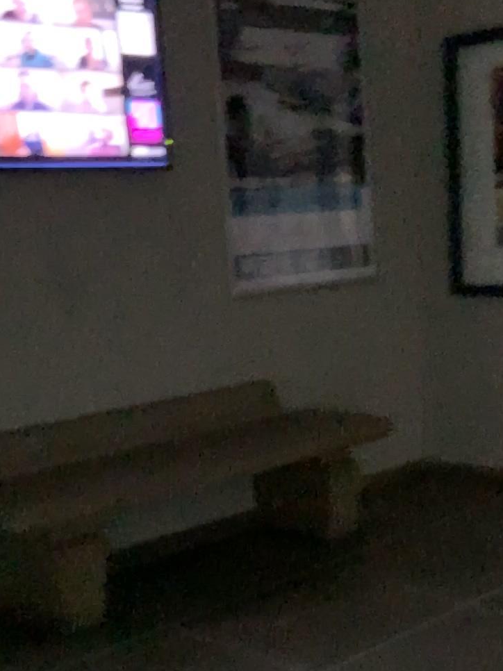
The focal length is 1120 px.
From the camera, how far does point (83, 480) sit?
377 cm

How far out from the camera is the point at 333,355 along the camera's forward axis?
4975 millimetres

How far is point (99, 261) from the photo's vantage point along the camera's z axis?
13.7 ft

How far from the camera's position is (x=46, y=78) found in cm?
395

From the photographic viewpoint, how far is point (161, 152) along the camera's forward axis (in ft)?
14.2

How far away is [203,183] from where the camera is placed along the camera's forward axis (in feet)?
14.8

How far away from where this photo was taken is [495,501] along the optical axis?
184 inches

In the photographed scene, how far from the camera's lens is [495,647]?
319 cm

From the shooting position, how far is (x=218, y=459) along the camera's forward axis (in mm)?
3996
